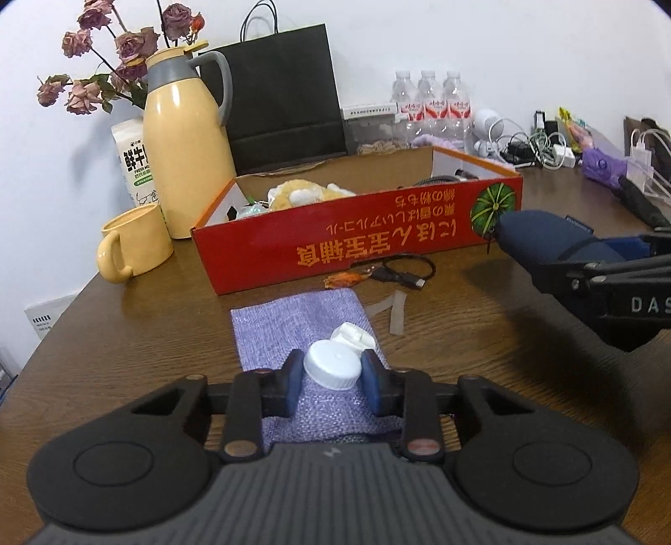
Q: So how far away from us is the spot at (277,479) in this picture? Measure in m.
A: 0.050 m
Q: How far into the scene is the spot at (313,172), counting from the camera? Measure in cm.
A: 45.2 cm
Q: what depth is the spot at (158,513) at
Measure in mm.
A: 36 mm
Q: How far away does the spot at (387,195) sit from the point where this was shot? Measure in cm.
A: 25.5 cm
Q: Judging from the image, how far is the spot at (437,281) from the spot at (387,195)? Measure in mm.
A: 83 mm
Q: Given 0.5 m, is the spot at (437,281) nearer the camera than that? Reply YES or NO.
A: YES
